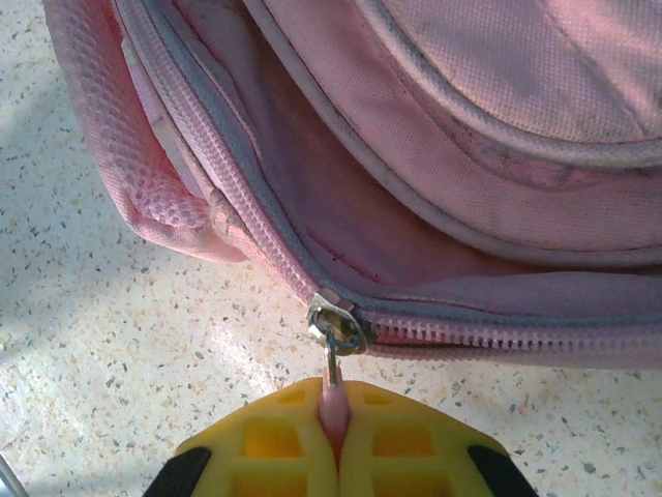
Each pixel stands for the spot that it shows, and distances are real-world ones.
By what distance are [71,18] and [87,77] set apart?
0.54 inches

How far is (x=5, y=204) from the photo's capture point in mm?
209

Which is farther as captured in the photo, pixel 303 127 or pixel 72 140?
pixel 72 140

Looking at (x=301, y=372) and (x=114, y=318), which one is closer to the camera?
(x=301, y=372)

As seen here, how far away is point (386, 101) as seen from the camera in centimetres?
9.9

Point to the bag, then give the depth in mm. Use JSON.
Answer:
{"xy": [414, 155], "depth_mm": 100}

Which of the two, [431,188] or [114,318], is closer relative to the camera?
[431,188]

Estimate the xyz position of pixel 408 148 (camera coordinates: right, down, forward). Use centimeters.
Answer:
(1.9, -2.6, 10.0)

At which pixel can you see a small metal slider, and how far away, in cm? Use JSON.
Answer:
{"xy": [335, 329], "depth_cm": 8.2}

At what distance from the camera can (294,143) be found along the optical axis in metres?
0.11

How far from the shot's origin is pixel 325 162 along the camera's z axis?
111mm

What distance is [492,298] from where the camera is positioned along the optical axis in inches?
3.48

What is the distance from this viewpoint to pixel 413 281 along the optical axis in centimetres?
10.5

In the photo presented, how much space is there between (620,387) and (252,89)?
0.508 feet

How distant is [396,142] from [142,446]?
0.17m

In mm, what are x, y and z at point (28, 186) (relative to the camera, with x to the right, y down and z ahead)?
(-157, -34, 207)

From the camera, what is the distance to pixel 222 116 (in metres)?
0.09

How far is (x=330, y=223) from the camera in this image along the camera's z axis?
106mm

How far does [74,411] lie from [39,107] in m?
0.16
